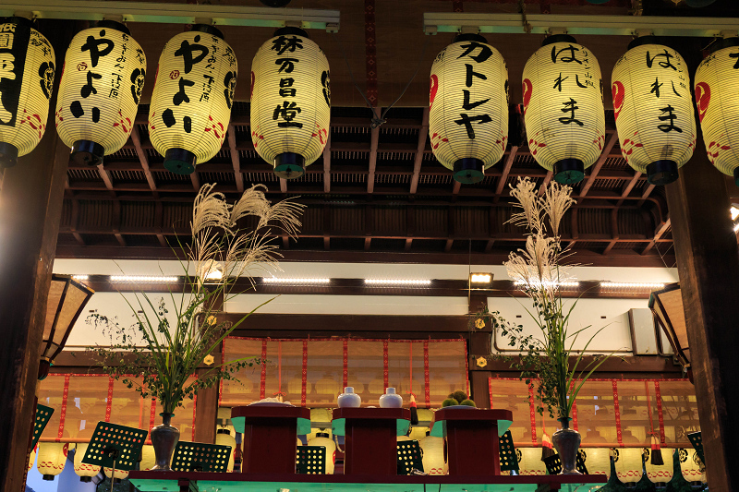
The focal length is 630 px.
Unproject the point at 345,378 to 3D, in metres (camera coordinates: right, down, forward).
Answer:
(-0.29, 1.58, 7.59)

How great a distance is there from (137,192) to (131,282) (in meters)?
1.13

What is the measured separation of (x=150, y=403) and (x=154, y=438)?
438cm

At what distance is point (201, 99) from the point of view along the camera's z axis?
3170mm

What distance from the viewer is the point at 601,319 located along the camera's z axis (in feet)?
26.5

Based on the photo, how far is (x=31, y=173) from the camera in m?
3.56

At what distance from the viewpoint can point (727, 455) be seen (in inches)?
131

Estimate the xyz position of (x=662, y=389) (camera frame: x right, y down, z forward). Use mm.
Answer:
(3597, 1756, 7762)

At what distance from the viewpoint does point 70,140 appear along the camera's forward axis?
299cm

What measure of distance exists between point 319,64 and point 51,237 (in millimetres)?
1787

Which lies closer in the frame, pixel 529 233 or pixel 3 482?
pixel 3 482

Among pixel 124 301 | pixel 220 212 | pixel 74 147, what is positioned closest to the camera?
pixel 74 147

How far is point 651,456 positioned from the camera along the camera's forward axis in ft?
24.2

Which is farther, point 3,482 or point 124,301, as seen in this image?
point 124,301

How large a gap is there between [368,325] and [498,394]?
69.9 inches

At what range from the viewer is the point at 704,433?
353cm

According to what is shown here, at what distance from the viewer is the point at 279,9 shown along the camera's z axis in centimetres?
325

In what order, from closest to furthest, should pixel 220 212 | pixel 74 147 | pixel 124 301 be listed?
pixel 74 147 → pixel 220 212 → pixel 124 301

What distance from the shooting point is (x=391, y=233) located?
26.3 ft

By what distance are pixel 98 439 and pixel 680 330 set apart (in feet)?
15.8

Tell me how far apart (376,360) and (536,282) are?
13.1 ft

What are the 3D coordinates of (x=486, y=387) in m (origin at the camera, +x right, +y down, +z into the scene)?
(1.41, 1.70, 7.61)

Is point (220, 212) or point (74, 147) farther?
point (220, 212)
